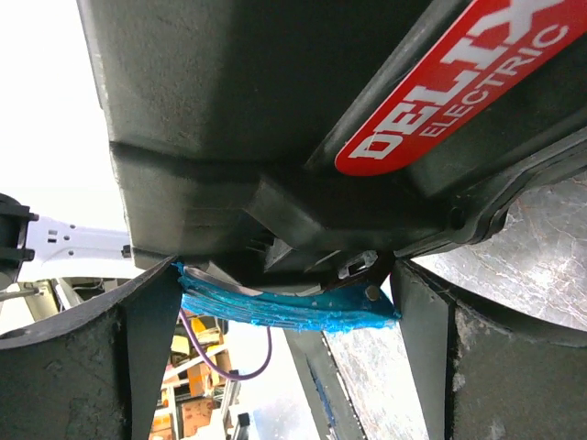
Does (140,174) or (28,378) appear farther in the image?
(140,174)

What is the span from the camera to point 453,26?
60 mm

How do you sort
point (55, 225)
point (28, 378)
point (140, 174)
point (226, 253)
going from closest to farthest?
point (28, 378), point (140, 174), point (226, 253), point (55, 225)

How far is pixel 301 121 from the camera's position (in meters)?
0.083

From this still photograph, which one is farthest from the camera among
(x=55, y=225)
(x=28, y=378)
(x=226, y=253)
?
(x=55, y=225)

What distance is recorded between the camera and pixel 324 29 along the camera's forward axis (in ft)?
0.200

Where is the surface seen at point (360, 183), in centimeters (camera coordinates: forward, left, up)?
(10.5, -2.0, 1.1)

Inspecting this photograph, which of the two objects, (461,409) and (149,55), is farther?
(461,409)

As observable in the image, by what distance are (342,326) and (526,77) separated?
0.099 metres

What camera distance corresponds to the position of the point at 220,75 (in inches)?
2.63

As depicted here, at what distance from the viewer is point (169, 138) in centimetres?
8.2

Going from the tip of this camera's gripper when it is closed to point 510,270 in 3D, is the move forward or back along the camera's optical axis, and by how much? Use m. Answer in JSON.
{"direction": "forward", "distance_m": 0.064}

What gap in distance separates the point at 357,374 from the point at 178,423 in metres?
3.686

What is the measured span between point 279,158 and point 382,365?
0.304 metres

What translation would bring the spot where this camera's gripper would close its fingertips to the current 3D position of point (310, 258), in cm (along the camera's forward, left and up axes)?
(1.1, -1.0, 0.1)

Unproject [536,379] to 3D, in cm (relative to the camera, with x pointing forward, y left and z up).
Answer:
(6.2, -4.3, -2.8)

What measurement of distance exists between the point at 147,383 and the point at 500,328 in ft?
0.325

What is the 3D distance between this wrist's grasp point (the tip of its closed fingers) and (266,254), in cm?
2.3

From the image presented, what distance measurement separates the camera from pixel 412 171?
0.107m

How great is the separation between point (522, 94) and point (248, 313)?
0.109 metres

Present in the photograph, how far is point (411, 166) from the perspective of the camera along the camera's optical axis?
0.348 feet

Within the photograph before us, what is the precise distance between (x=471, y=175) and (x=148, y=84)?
0.083 m

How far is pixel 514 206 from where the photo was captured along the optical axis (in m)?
0.209

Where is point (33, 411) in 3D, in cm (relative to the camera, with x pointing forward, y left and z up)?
(6.3, 4.6, -3.4)

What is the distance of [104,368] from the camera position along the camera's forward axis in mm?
85

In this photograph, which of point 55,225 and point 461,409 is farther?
point 55,225

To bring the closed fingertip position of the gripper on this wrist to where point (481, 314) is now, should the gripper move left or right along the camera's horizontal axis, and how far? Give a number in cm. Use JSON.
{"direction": "right", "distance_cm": 4.7}
